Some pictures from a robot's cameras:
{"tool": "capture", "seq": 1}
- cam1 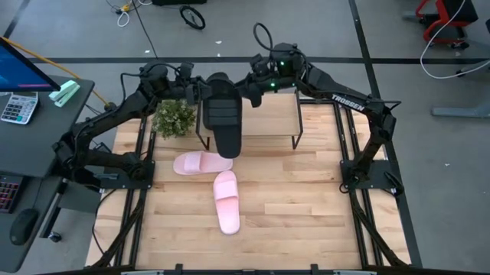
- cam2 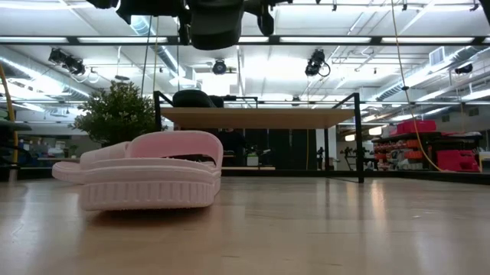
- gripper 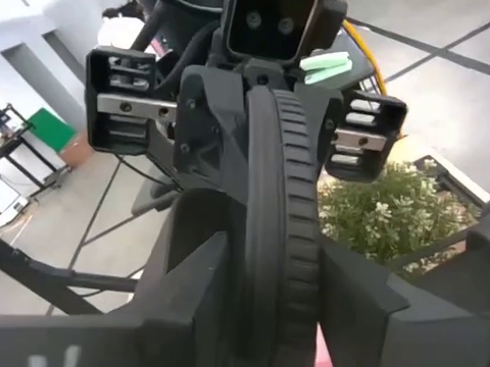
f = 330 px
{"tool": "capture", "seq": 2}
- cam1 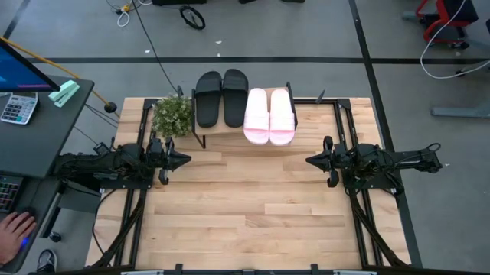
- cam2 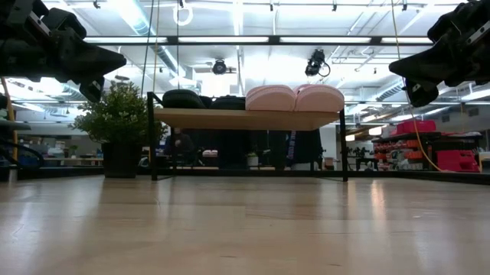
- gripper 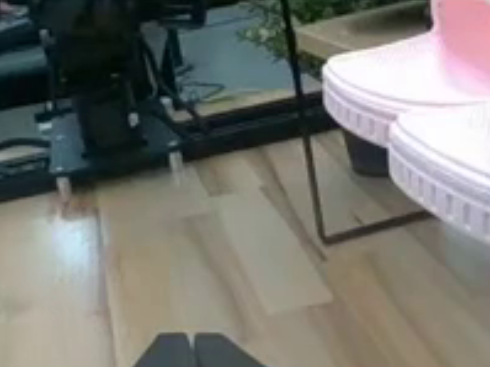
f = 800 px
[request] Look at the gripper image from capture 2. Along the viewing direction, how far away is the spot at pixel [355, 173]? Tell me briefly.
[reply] Close to 67.2 cm.
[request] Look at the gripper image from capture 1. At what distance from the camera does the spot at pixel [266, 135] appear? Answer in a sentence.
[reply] I'd say 10.1 cm.
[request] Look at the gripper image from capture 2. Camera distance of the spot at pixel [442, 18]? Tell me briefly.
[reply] Looks like 29.5 cm.
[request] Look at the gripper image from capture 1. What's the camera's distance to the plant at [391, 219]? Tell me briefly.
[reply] Around 36.0 cm.
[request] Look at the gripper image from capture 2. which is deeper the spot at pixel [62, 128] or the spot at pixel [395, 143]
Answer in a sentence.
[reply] The spot at pixel [62, 128] is farther.
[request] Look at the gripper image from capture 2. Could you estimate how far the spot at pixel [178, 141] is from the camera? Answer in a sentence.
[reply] Its depth is about 75.3 cm.
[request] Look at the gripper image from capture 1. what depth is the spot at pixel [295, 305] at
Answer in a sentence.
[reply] It's 8.1 cm away.
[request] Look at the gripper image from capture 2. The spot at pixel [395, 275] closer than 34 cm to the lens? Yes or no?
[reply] No
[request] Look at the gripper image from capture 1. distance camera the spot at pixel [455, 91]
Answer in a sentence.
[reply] The depth is 215.3 cm.
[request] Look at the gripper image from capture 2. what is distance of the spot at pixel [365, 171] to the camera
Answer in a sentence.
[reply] Its depth is about 66.6 cm.
